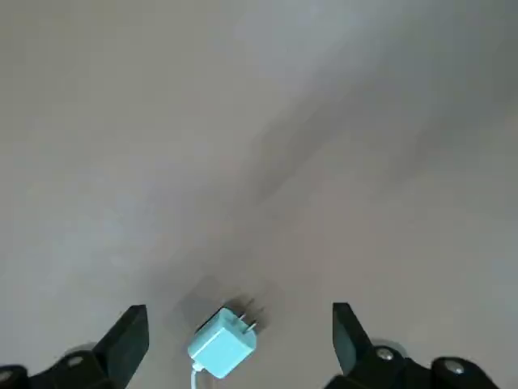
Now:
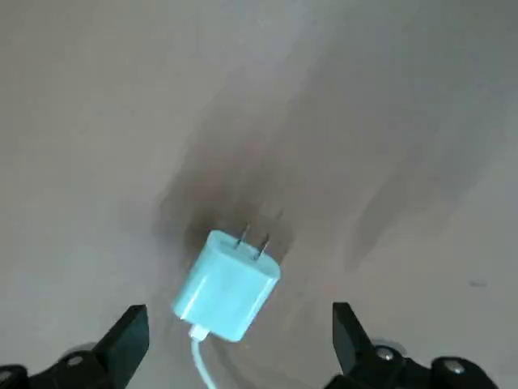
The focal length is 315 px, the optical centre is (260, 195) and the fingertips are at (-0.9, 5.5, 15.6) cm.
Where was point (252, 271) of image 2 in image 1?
[239, 341]
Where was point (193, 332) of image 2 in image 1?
[194, 365]
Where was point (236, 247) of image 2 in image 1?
[234, 323]
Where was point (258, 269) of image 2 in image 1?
[243, 341]
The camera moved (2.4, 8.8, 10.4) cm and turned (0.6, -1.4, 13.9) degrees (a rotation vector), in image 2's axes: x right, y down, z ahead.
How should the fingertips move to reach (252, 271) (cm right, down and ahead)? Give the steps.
In image 1: (239, 341)
Lens distortion: small
Corrected for the turn = (239, 341) rotated by (-0.6, 1.4, -13.9) degrees = (283, 345)
Shift in y = 345 - 271 = 74 px
Pixels from centre = 345 - 195 = 150 px
Depth = (focal length * move down - pixels from centre * move ahead) / shift = (315 * 8.8 - 150 * 10.4) / 74 = (2772 - 1560) / 74 = 1212 / 74 = 16.4 cm
Right of the camera = (x - centre x) * depth / focal length = (252 - 260) * 16.4 / 315 = -0.4 cm
Down from the camera = (y - centre y) * depth / focal length = (271 - 195) * 16.4 / 315 = 4.0 cm
Offset = (right, down, depth) - fingertips = (-0.4, 4.0, 16.4) - (-0.9, 5.5, 15.6) = (0.5, -1.5, 0.8) cm
If I closed now, would that point be between the fingertips? maybe
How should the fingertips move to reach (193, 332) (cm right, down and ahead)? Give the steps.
In image 1: (194, 365)
Lens distortion: small
Corrected for the turn = (194, 365) rotated by (-0.6, 1.4, -13.9) degrees = (245, 379)
Shift in x = 245 - 193 = 52 px
Pixels from centre = 245 - 260 = -15 px
Depth = (focal length * move right - pixels from centre * move ahead) / shift = (315 * 2.4 - (-15) * 10.4) / 52 = (756 - (-156)) / 52 = 912 / 52 = 17.5 cm
Right of the camera = (x - centre x) * depth / focal length = (193 - 260) * 17.5 / 315 = -3.7 cm
Down from the camera = (y - centre y) * depth / focal length = (332 - 195) * 17.5 / 315 = 7.6 cm
Offset = (right, down, depth) - fingertips = (-3.7, 7.6, 17.5) - (-0.9, 5.5, 15.6) = (-2.8, 2.1, 1.9) cm
If I closed now, would that point be between the fingertips? no
